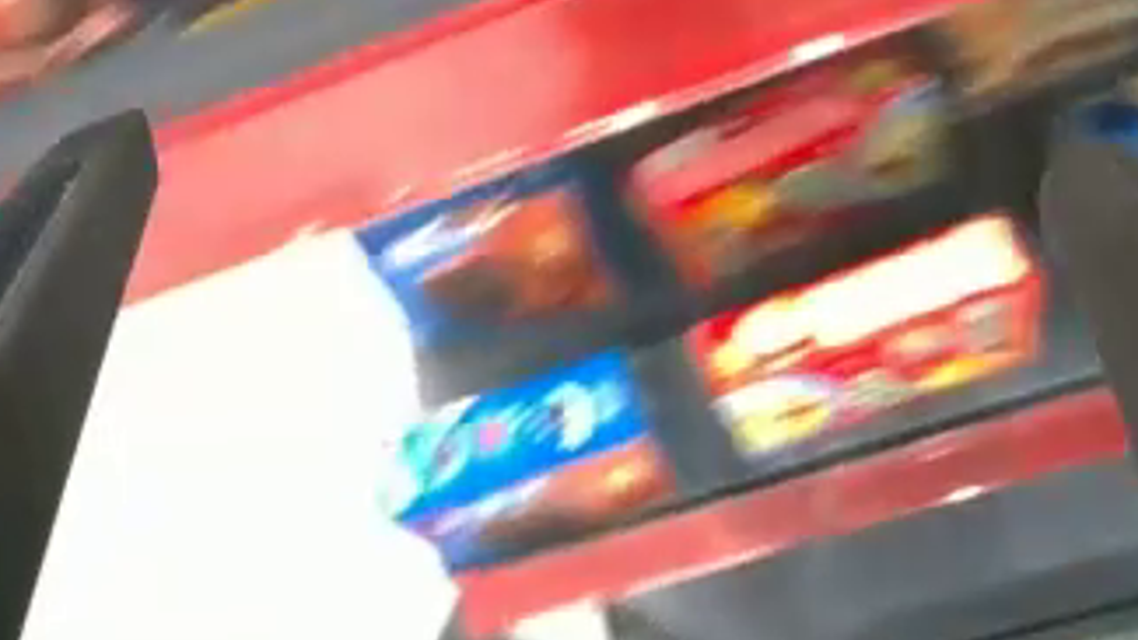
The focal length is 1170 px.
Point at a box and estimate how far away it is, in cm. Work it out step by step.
Pixel: (908, 323)
Edges: (718, 397), (1039, 275)
Size in pixels = √((1039 − 718)² + (397 − 275)²) = 343 px
True size ≈ 14.4 cm
Depth = focal length × true size / size in pixels = 1170 × 14.4 / 343 = 49.1 cm
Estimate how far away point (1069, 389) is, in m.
0.539
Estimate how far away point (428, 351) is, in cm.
67.5
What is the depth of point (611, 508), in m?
0.584
